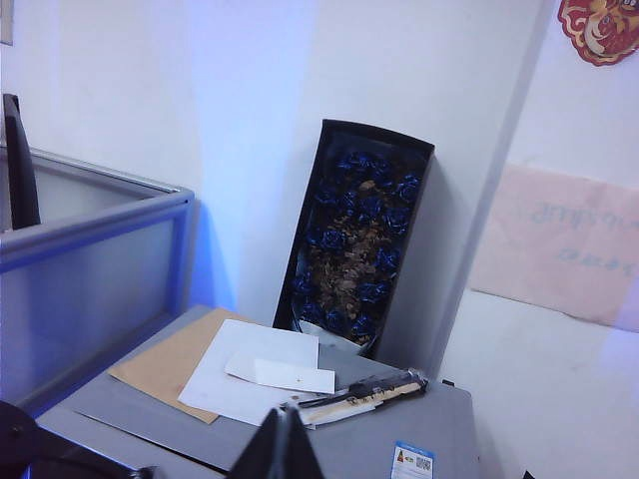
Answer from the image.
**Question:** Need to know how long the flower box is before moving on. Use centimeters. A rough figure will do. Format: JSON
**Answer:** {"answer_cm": 39}

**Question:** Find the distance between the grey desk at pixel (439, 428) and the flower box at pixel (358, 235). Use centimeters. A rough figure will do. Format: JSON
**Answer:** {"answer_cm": 40}

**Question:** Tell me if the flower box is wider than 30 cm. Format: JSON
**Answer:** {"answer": false}

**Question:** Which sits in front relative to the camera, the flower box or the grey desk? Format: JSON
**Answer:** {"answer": "grey desk"}

